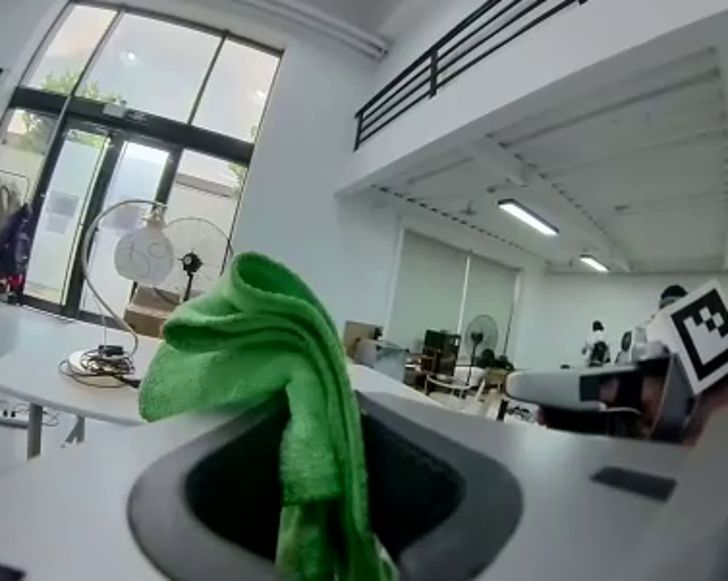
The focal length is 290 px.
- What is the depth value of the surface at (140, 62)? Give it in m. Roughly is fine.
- 2.5 m
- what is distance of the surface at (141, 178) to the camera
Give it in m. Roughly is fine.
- 2.8 m
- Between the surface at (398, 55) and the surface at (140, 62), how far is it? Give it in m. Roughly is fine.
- 3.7 m
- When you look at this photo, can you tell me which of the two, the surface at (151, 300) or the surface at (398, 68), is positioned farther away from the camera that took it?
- the surface at (398, 68)
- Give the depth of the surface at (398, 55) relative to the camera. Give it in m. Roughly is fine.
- 3.4 m
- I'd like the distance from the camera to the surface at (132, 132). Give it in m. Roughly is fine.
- 2.6 m
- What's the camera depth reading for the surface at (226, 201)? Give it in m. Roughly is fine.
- 3.4 m
